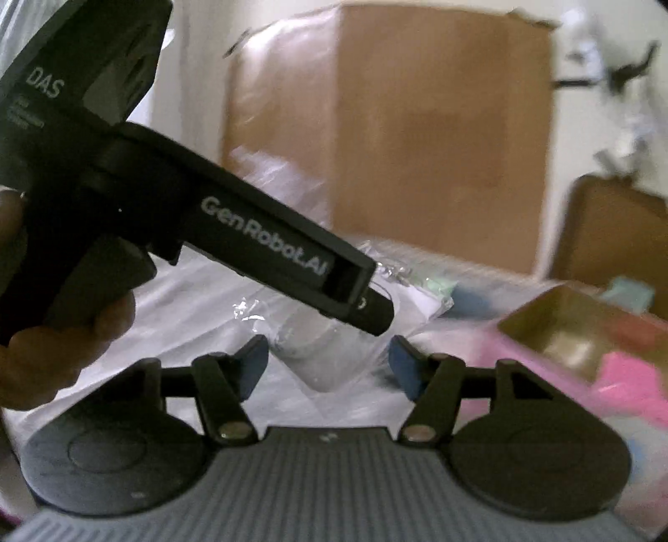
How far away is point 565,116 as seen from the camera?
354 millimetres

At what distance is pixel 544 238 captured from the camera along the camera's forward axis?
1.404ft

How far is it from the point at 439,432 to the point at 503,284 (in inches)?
20.10

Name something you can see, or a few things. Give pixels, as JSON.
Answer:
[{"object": "pink box", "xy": [542, 363]}]

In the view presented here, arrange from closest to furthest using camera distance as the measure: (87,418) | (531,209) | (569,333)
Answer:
(87,418), (569,333), (531,209)

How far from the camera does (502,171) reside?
0.439 meters

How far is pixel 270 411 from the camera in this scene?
0.666ft

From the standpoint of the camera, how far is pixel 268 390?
0.224 m

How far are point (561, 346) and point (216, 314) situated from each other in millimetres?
452

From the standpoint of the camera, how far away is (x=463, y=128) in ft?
1.472

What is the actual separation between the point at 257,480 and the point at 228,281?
15.56 inches

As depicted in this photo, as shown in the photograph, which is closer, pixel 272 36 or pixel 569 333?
pixel 569 333

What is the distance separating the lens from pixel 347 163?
0.574m

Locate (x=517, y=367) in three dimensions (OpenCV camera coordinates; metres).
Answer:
(0.059, 0.032, 0.077)

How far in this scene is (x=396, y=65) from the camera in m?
0.464

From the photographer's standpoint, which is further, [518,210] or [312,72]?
[312,72]

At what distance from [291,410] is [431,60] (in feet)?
1.830

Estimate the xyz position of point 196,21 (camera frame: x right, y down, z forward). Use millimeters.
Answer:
(-392, -737, 658)
